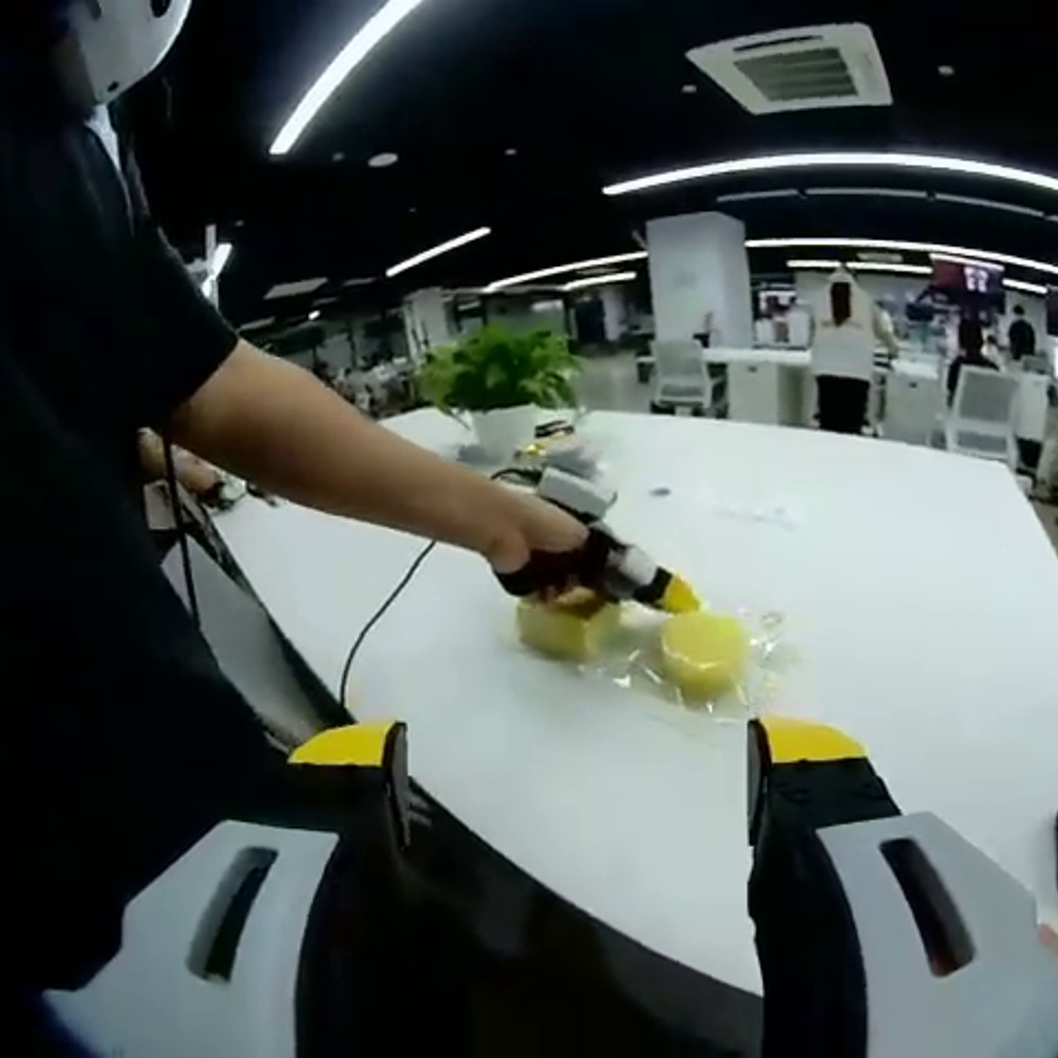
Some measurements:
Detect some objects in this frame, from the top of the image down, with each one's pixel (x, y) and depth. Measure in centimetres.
1. green potted plant: [497, 380]; 95.7 cm
2. white office chair: [684, 380]; 341.9 cm
3. yellow block: [576, 627]; 41.8 cm
4. yellow round sponge: [704, 655]; 35.3 cm
5. clear plastic wrapper: [719, 664]; 34.2 cm

